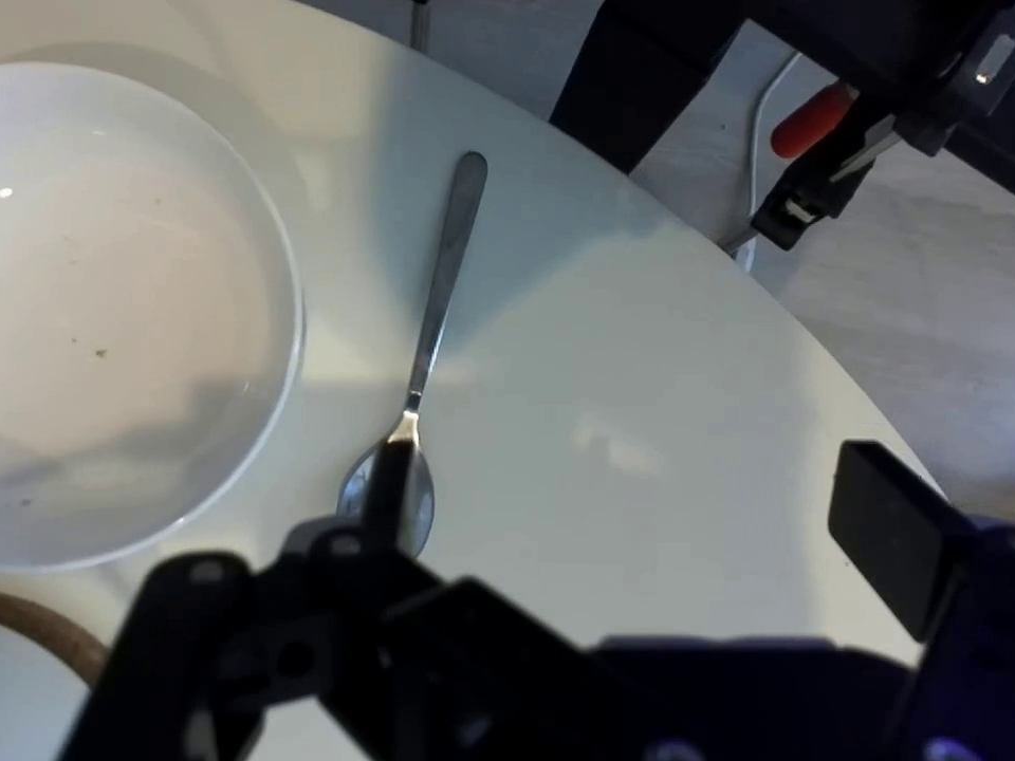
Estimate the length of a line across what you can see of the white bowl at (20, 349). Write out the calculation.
True size ≈ 17.8 cm
Opposite edges: (47, 65), (47, 570)
Apparent size = 570 − 65 = 505 px
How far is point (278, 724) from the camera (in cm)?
31.8
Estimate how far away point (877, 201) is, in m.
1.23
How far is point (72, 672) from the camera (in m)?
0.29
